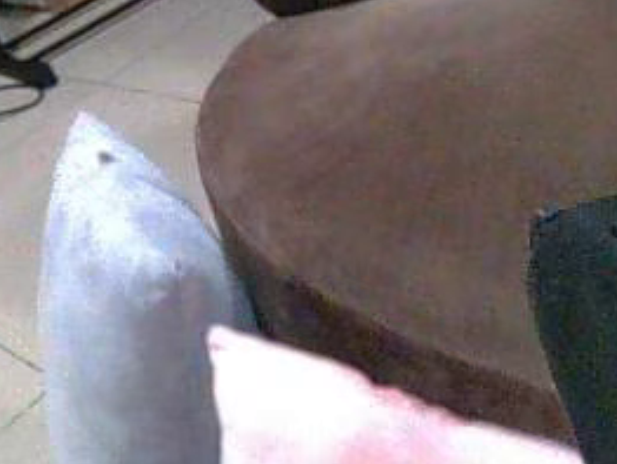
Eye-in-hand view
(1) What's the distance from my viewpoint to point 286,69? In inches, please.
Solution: 27.7 in.
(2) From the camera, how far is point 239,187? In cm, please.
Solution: 63.6 cm.
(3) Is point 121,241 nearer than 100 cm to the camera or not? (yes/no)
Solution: Yes.
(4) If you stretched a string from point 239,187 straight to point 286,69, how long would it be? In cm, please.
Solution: 11.6 cm.
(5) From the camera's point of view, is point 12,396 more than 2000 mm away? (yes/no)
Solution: No.
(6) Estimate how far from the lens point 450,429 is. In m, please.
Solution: 0.479 m.
